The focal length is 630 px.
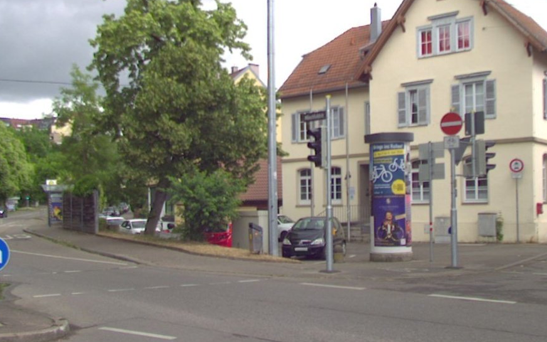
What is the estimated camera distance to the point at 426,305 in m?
9.95

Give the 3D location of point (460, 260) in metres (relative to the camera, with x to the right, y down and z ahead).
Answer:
(6.11, 2.84, 20.51)

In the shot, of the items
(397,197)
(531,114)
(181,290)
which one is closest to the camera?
(181,290)

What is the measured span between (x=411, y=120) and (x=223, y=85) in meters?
12.9

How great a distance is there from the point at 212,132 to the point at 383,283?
10375 millimetres

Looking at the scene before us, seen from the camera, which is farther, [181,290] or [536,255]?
[536,255]

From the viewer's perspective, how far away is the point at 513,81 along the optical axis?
27543mm

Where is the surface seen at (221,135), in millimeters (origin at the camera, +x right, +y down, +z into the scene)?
(-1834, -1189, 21990)

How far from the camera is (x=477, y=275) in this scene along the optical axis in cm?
1473

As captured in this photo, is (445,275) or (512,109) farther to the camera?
(512,109)

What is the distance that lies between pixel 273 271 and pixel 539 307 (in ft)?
23.1

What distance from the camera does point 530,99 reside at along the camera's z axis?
2709 cm

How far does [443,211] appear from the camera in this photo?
2941 cm

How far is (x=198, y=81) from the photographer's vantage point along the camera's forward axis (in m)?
21.9

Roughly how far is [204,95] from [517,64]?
14.6m

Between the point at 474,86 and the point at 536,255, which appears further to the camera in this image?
the point at 474,86

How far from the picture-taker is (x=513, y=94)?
27.5 metres

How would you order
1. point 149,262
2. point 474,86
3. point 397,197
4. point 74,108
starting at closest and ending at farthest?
point 149,262
point 397,197
point 474,86
point 74,108

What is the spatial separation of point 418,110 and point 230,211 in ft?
44.1

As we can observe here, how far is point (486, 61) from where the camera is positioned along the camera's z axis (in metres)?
28.3

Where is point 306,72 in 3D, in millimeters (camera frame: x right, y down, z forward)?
(2052, -5961, 39325)

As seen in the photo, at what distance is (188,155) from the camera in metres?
23.0

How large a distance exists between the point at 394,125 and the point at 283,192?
578 inches
